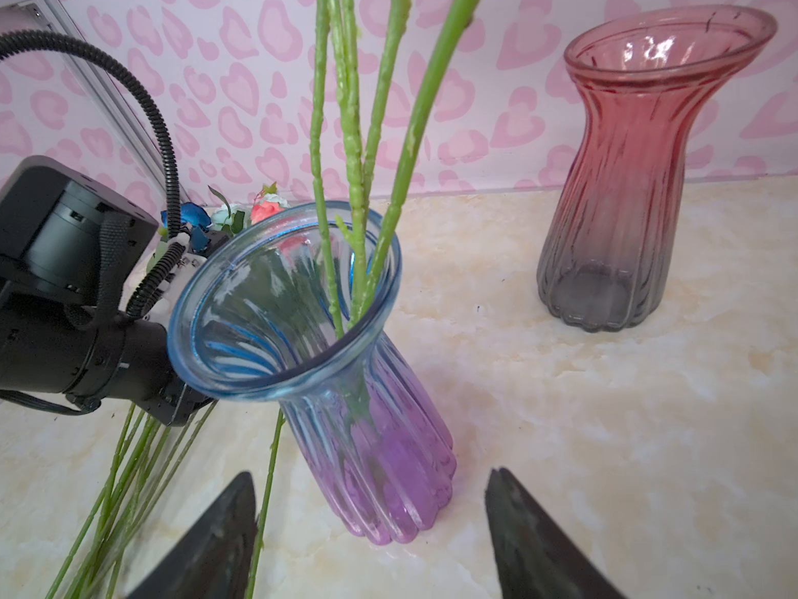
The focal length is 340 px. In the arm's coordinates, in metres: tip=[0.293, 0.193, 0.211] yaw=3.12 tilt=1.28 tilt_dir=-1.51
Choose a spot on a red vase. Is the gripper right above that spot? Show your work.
Red vase: pixel (613, 222)
Where the gripper would land: (451, 597)
Offset right in the picture ≈ 0.170 m
Offset up in the picture ≈ 0.189 m
Picture right, in the arm's axes = (cos(yaw), sin(yaw)) = (cos(3.12), sin(3.12)) = (-1.000, 0.022)
Picture up, in the arm's axes = (-sin(yaw), cos(yaw)) = (-0.022, -1.000)
Move = offset right · picture right + offset up · picture up = 0.170 · (-1.000, 0.022) + 0.189 · (-0.022, -1.000) = (-0.174, -0.185) m
Target = tip + move = (0.293, 0.193) + (-0.174, -0.185) = (0.119, 0.008) m
Distance to move = √((-0.174)² + (-0.185)²) = 0.254 m
Lined up (within 0.02 m)? 0.254 ≥ 0.02, so no
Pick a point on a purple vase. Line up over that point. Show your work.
Purple vase: pixel (255, 346)
Where the gripper would land: (451, 597)
Offset right in the picture ≈ -0.062 m
Offset up in the picture ≈ 0.074 m
Picture right, in the arm's axes = (cos(yaw), sin(yaw)) = (cos(3.12), sin(3.12)) = (-1.000, 0.022)
Picture up, in the arm's axes = (-sin(yaw), cos(yaw)) = (-0.022, -1.000)
Move = offset right · picture right + offset up · picture up = -0.062 · (-1.000, 0.022) + 0.074 · (-0.022, -1.000) = (0.060, -0.075) m
Target = tip + move = (0.293, 0.193) + (0.060, -0.075) = (0.353, 0.118) m
Distance to move = √(0.060² + (-0.075)²) = 0.096 m
Lined up before the move (within 0.02 m)? 0.096 ≥ 0.02, so no
